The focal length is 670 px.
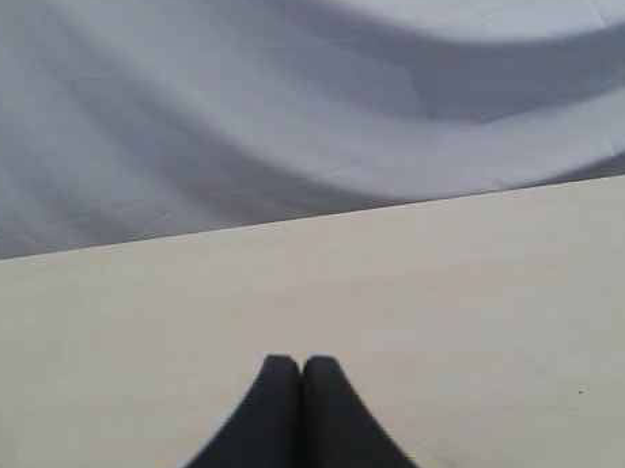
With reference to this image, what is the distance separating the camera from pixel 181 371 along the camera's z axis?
19.80 inches

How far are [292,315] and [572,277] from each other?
0.772ft

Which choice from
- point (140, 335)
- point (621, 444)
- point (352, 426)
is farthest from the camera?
point (140, 335)

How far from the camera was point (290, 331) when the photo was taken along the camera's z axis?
0.537 m

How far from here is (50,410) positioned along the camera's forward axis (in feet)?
1.556

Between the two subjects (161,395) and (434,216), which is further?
(434,216)

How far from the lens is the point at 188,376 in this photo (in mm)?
495

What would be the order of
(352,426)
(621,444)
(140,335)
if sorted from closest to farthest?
(352,426) < (621,444) < (140,335)

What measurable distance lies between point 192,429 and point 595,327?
30.0cm

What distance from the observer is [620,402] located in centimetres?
43.1

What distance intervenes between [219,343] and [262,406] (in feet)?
1.456

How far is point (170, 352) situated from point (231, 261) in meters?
0.149

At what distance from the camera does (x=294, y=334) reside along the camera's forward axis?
533 mm

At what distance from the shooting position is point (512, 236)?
2.117 ft

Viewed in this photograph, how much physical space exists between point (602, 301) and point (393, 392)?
0.195 m

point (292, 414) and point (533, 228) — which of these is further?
point (533, 228)

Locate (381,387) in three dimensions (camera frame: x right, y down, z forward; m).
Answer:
(0.047, 0.106, 0.464)

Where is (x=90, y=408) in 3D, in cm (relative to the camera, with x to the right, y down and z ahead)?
(-15.8, 12.5, 47.2)

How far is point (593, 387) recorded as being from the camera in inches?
17.57

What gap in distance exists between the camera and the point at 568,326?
510 mm

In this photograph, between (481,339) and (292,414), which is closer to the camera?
(292,414)

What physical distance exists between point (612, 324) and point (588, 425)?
115 millimetres

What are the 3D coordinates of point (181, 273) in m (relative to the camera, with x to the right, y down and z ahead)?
(-0.127, 0.038, 0.642)
